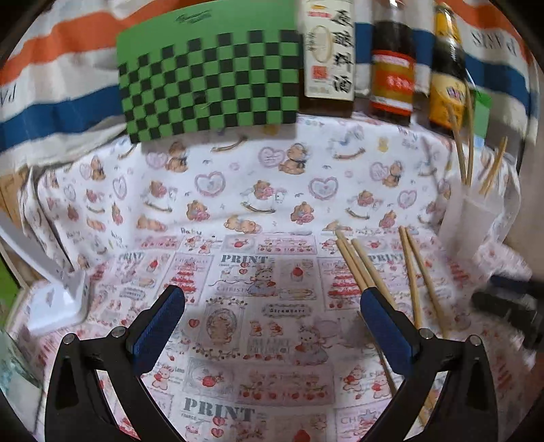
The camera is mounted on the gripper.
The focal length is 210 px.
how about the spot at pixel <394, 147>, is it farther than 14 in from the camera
no

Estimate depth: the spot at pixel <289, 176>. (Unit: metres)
about 0.230 m

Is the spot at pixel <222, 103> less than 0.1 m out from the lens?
no

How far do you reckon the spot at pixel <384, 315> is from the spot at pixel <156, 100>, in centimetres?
about 23.4 cm

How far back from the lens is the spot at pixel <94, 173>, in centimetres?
about 20.3 cm

